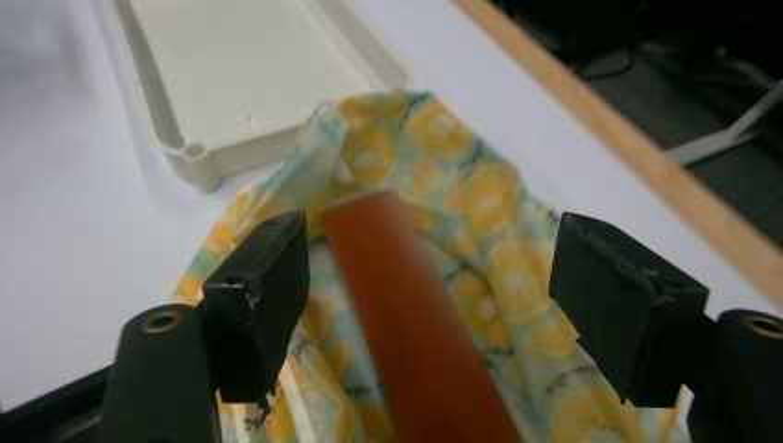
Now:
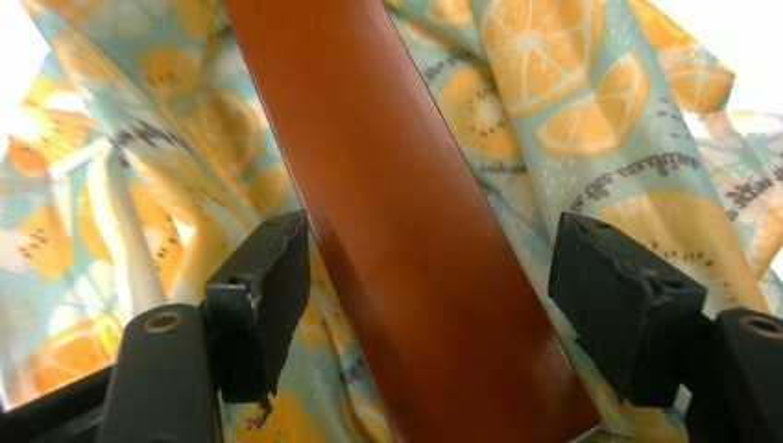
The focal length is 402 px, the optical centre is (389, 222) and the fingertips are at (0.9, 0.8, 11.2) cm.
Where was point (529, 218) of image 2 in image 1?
[519, 388]
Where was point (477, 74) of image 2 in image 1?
[479, 282]
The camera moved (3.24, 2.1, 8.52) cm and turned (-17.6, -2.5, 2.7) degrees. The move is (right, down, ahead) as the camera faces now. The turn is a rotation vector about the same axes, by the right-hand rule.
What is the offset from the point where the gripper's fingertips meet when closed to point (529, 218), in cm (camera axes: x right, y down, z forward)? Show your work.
Same point in image 1: (519, 388)
Lens distortion: small, but there's too little parallax to triangulate reliably
Depth ~ 16.7 cm
Right of the camera = (x - centre x) * depth / focal length = (529 - 389) * 16.7 / 402 = 5.8 cm
Down from the camera = (y - centre y) * depth / focal length = (218 - 222) * 16.7 / 402 = -0.2 cm
Offset = (right, down, depth) - fingertips = (5.8, -0.2, 16.7) - (0.9, 0.8, 11.2) = (4.9, -1.0, 5.5) cm
Between the fingers? no
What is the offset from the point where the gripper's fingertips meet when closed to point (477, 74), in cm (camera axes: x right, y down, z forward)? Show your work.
Same point in image 1: (479, 282)
Lens distortion: small
With the camera's turn undone = (479, 282) rotated by (17.6, 2.5, -2.7) degrees = (498, 153)
Shift in y = 153 - 74 = 79 px
Pixels from centre = 153 - 222 = -69 px
Depth = (focal length * move down - pixels from centre * move ahead) / shift = (402 * 2.1 - (-69) * 8.52) / 79 = (844.2 - (-587.88)) / 79 = 1432.08 / 79 = 18.1 cm
Right of the camera = (x - centre x) * depth / focal length = (477 - 389) * 18.1 / 402 = 4.0 cm
Down from the camera = (y - centre y) * depth / focal length = (74 - 222) * 18.1 / 402 = -6.7 cm
Offset = (right, down, depth) - fingertips = (4.0, -6.7, 18.1) - (0.9, 0.8, 11.2) = (3.1, -7.5, 6.9) cm
Between the fingers? no
